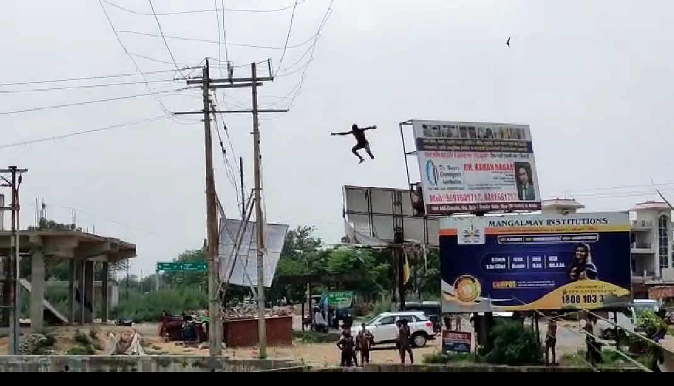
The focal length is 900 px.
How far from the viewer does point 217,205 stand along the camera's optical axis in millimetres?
24469

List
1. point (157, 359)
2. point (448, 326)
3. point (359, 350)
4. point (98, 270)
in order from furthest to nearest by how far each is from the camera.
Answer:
point (98, 270), point (448, 326), point (359, 350), point (157, 359)

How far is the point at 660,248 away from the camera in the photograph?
69.1m

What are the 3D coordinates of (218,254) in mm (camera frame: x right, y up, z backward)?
(-3208, -1651, -24328)

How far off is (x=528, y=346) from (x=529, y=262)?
2.72 meters

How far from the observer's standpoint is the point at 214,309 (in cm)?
2444

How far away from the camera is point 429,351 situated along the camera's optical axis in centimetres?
2867

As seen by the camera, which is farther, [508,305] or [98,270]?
[98,270]

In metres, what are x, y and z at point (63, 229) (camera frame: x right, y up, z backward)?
(-10.48, -1.40, -34.56)

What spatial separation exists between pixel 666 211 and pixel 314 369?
56.4 metres

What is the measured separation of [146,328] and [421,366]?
99.1 ft

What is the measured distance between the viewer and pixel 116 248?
138ft

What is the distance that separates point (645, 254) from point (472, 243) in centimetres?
4833

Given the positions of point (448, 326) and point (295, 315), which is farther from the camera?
point (295, 315)

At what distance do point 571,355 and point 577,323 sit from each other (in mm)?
9154

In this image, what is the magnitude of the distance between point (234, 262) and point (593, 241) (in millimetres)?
11094

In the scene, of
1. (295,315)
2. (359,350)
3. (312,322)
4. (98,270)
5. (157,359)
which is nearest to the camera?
(157,359)

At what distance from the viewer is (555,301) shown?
82.1 feet

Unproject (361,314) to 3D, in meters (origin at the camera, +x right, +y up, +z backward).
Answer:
(1.31, -6.56, -48.56)

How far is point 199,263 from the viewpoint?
108ft

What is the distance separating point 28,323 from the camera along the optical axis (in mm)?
39844

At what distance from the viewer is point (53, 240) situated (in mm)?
35125

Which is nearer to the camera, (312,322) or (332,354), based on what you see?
(332,354)
